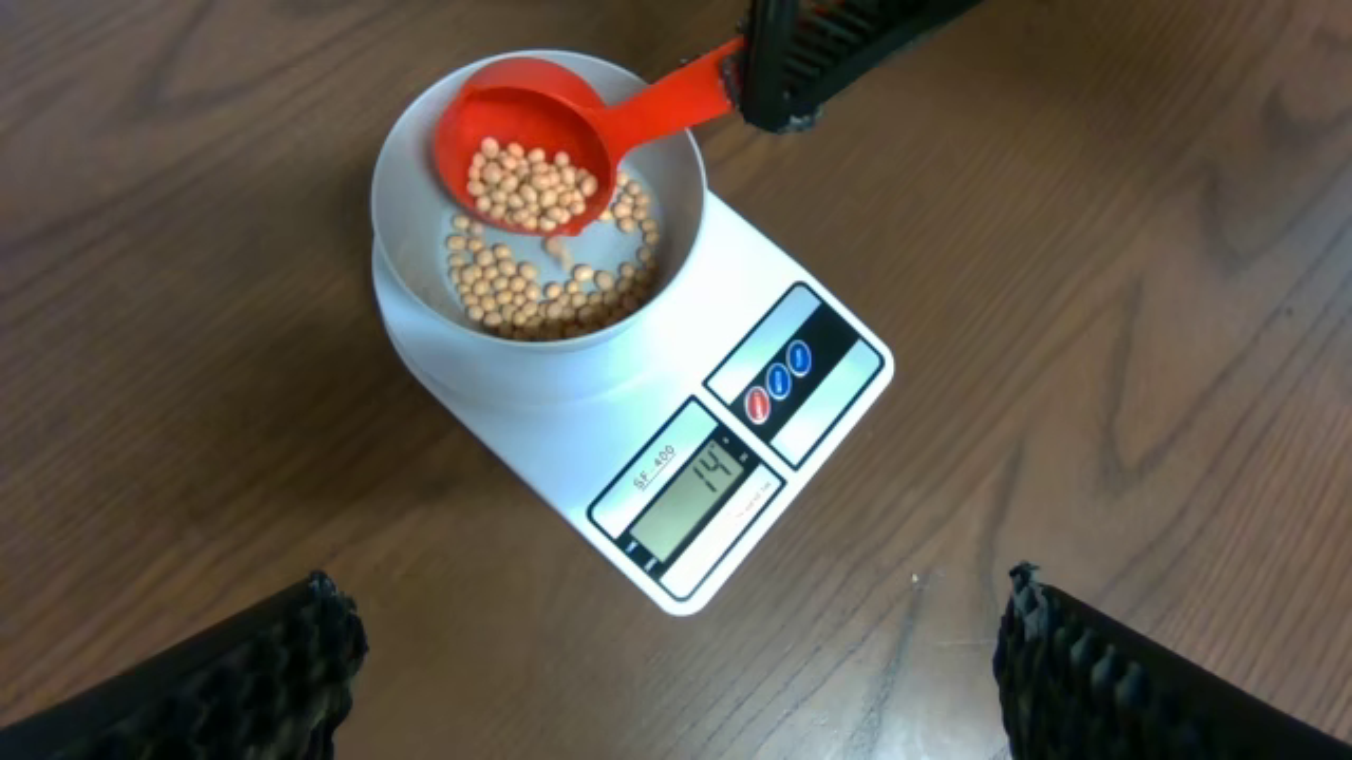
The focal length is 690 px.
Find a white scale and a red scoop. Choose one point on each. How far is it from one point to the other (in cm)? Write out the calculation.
White scale: pixel (668, 423), depth ≈ 29.1 cm
Red scoop: pixel (529, 104), depth ≈ 24.3 cm
Gap across the image ≈ 12.6 cm
Depth gap = 29.1 - 24.3 = 4.8 cm
Straight-line distance = √(gap across the image² + depth gap²) = √(12.6² + 4.8²) = 13.5 cm
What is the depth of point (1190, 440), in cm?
32.8
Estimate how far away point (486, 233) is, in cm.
28.5
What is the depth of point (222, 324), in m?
0.310
